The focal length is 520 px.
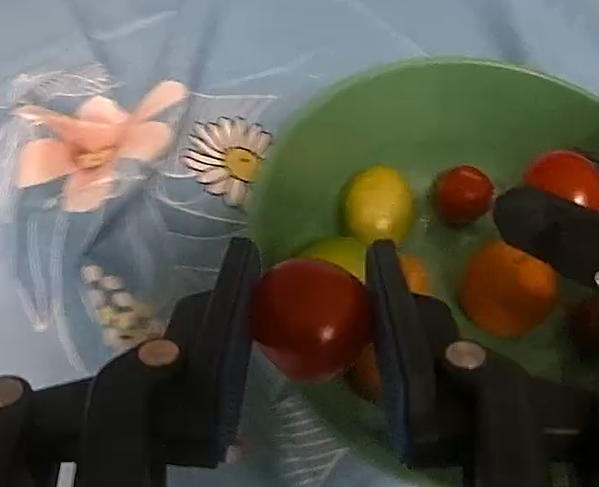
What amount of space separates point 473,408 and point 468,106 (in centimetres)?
21.1

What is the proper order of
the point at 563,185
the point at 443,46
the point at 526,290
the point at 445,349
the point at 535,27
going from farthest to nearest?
the point at 535,27 → the point at 443,46 → the point at 526,290 → the point at 563,185 → the point at 445,349

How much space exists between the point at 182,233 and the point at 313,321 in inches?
6.52

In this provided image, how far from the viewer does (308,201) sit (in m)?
0.238

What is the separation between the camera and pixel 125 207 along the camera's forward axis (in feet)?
0.771

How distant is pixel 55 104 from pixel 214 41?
0.120m

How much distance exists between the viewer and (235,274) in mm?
104

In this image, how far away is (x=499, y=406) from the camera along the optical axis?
0.069 metres

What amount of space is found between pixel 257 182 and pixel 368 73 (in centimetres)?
8.1

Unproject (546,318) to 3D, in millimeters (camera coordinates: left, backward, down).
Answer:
(-123, -241, 43)

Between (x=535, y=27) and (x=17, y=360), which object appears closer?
(x=17, y=360)

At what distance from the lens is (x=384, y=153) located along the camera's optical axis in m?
0.259

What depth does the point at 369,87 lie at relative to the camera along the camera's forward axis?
228 millimetres

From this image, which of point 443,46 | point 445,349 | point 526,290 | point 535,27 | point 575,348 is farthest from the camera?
point 535,27

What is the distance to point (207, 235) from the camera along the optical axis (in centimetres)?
26.1

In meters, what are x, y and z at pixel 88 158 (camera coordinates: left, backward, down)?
(0.113, -0.260, -0.041)

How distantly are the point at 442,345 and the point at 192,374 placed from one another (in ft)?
0.134

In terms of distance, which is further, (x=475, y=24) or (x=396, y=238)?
(x=475, y=24)

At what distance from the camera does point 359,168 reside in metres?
0.257

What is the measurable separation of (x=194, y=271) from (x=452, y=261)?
5.03 inches

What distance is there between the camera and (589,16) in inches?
16.21

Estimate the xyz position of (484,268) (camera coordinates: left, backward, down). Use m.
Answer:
(-0.081, -0.220, 0.013)

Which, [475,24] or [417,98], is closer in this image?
[417,98]
